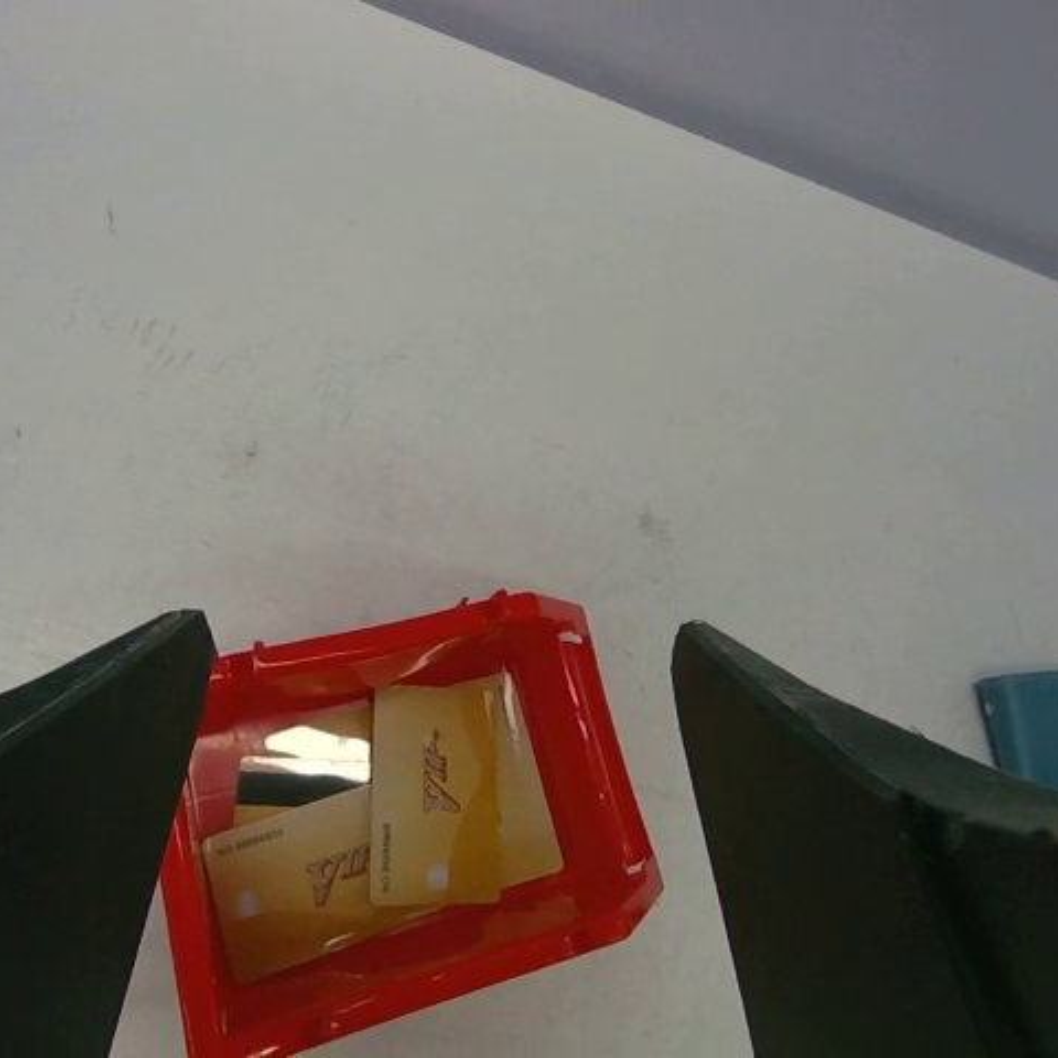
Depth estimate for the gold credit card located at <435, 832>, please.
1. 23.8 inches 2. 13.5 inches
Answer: 2
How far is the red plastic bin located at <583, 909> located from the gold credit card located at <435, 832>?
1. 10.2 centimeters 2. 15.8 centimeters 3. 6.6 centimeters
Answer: 3
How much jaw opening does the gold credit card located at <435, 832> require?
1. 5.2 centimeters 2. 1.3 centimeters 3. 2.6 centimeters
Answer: 1
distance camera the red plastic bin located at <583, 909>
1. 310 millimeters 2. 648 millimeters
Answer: 1
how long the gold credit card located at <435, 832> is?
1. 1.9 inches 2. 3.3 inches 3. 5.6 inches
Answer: 2
